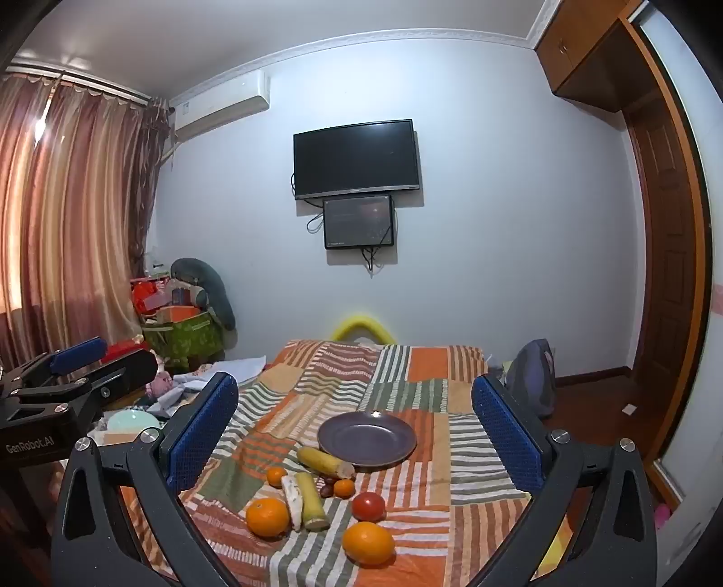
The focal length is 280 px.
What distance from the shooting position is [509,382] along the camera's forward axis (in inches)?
54.25

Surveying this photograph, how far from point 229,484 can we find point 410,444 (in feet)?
1.096

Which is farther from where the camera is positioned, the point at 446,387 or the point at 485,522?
the point at 446,387

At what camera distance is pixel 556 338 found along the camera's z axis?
1.445m

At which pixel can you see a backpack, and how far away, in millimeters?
(533, 375), 1268 millimeters

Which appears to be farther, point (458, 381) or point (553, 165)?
point (553, 165)

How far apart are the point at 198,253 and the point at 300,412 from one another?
170.2 centimetres

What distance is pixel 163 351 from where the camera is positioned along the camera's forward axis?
4.826 feet

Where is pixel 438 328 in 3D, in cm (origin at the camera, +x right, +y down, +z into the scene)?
(50.6, 17.1, 159.1)

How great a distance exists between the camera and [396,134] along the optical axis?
137.3 centimetres

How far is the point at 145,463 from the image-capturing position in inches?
2.05

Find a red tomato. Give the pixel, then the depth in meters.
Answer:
(368, 505), 0.313 meters

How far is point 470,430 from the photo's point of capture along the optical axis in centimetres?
49.5

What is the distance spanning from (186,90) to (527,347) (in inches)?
125.02

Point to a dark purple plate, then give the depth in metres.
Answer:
[367,439], 0.511 metres

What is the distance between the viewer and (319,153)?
1475 mm

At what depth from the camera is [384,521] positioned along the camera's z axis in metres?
0.307

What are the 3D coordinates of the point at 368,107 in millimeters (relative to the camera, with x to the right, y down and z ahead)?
(96, -1188, 1437)

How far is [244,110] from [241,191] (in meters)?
0.631

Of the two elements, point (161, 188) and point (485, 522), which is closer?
point (485, 522)
